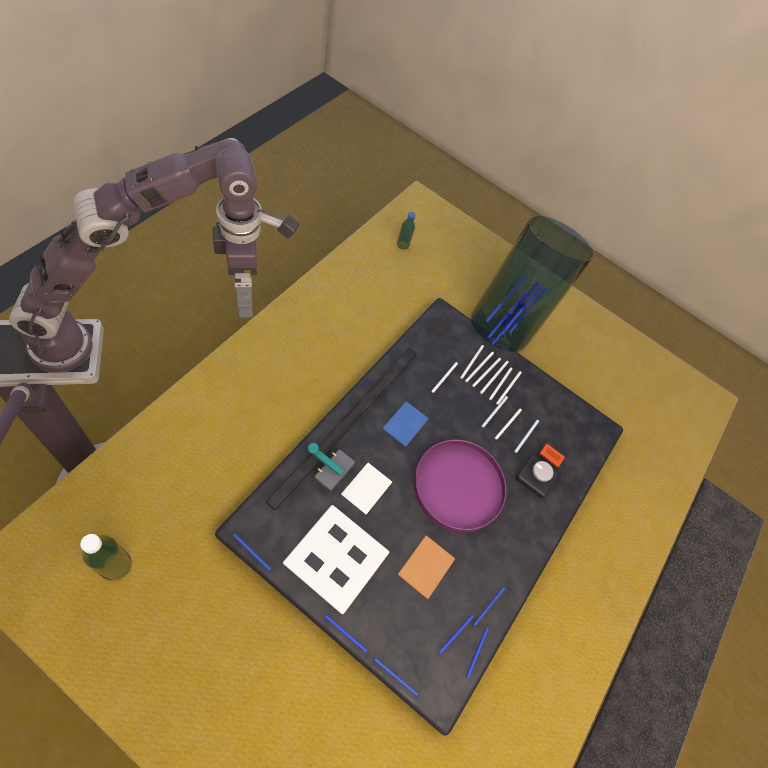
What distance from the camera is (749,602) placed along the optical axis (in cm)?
230.5

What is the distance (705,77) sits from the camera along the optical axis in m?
2.29

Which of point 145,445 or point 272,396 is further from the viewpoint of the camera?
point 272,396

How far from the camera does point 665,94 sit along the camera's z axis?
2.41 meters

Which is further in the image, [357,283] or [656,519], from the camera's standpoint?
[357,283]

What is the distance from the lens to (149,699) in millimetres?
1184

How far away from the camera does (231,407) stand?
1.52 metres

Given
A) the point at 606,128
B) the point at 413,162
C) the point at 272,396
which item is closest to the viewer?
the point at 272,396

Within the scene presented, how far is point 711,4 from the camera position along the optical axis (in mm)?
2124

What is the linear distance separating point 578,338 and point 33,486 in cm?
195.5

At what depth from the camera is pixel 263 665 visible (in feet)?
4.10

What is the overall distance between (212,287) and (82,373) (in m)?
1.41

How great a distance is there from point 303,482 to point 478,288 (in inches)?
34.91

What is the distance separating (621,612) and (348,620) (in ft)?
2.31

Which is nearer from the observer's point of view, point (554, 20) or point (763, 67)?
point (763, 67)

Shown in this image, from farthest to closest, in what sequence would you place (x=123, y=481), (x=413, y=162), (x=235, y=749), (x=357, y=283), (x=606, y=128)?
1. (x=413, y=162)
2. (x=606, y=128)
3. (x=357, y=283)
4. (x=123, y=481)
5. (x=235, y=749)

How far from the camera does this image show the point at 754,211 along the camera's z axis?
2.50 meters

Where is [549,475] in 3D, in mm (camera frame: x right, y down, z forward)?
(429, 237, 1481)

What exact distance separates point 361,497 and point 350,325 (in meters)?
0.55

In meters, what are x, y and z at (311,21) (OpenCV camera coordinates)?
(-0.391, -1.954, 3.079)

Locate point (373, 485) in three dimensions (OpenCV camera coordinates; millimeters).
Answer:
(-26, 256, 1441)

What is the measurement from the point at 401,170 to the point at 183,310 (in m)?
1.46

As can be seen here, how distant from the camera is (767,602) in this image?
2319mm
